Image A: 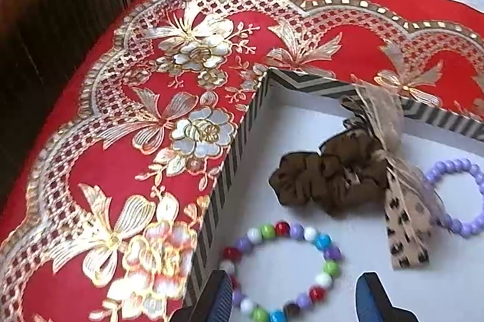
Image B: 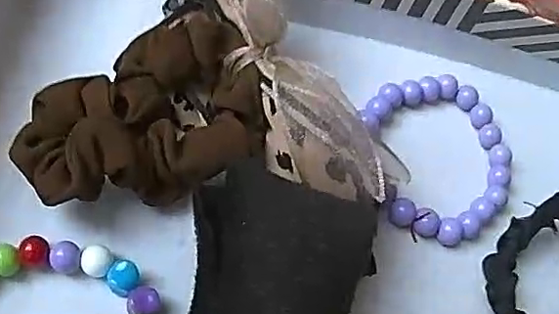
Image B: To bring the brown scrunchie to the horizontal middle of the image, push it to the right.
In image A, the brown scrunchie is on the right.
